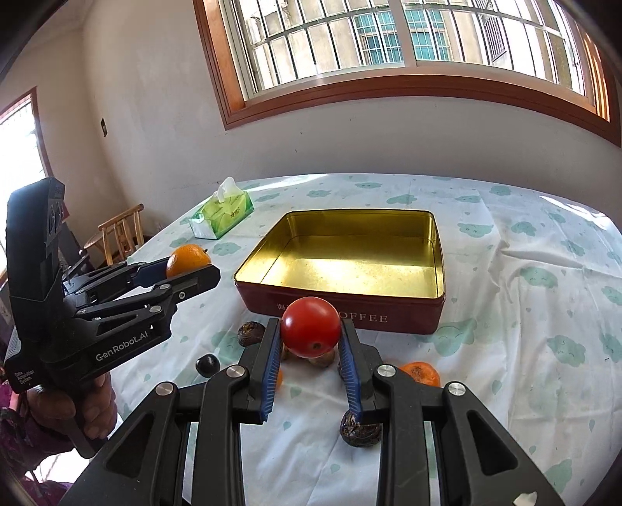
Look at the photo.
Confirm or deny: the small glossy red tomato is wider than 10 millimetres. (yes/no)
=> Yes
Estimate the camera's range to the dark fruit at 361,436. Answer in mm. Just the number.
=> 139
